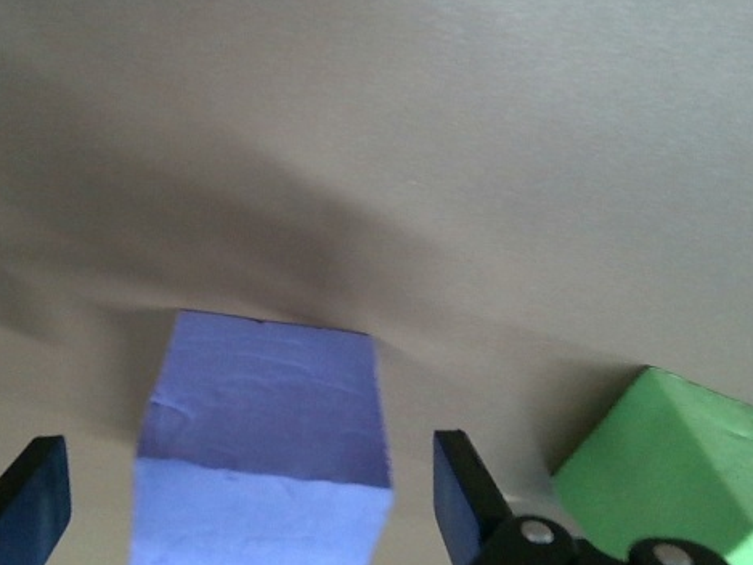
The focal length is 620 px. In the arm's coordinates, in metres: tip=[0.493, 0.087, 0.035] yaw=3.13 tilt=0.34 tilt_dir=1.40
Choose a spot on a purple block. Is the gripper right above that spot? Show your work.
Purple block: at (259, 445)
Going straight down, the gripper lands at: (253, 440)
Gap right in the image ~ 0.003 m
Gap up in the image ~ 0.013 m
Image right, in the arm's axes = (cos(yaw), sin(yaw)) = (cos(3.13), sin(3.13)) = (-1.000, 0.012)
Image up, in the arm's axes = (-sin(yaw), cos(yaw)) = (-0.012, -1.000)
Move = gap right * image right + gap up * image up = 0.003 * (-1.000, 0.012) + 0.013 * (-0.012, -1.000) = (-0.003, -0.013) m
New position = tip + move = (0.493, 0.087) + (-0.003, -0.013) = (0.490, 0.074) m
Length of the move = sqrt((-0.003)**2 + (-0.013)**2) = 0.013 m
Lined up (within 0.02 m)? 0.013 < 0.02, so yes
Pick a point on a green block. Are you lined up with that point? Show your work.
Green block: at (686, 469)
Going straight down, the gripper lands at: (253, 440)
Gap right in the image ~ 0.117 m
Gap up in the image ~ -0.012 m
Image right, in the arm's axes = (cos(yaw), sin(yaw)) = (cos(3.13), sin(3.13)) = (-1.000, 0.012)
Image up, in the arm's axes = (-sin(yaw), cos(yaw)) = (-0.012, -1.000)
Move = gap right * image right + gap up * image up = 0.117 * (-1.000, 0.012) + (-0.012) * (-0.012, -1.000) = (-0.117, 0.013) m
New position = tip + move = (0.493, 0.087) + (-0.117, 0.013) = (0.376, 0.100) m
Length of the move = sqrt((-0.117)**2 + 0.013**2) = 0.118 m
Lined up (within 0.02 m)? 0.118 >= 0.02, so no
